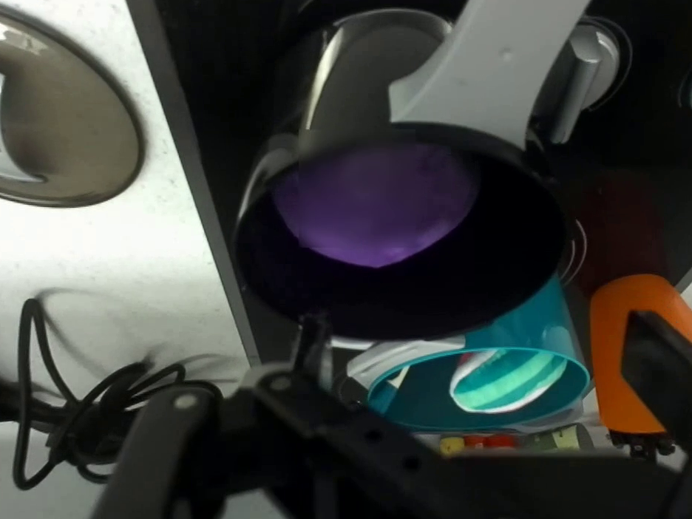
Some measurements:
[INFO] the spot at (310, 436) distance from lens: 9.5 cm.
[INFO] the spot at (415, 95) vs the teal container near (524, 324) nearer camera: The spot at (415, 95).
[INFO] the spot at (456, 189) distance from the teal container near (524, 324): 7.5 cm.
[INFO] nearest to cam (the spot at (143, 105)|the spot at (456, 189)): The spot at (456, 189).
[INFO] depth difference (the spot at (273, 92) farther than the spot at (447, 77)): 7.9 cm.
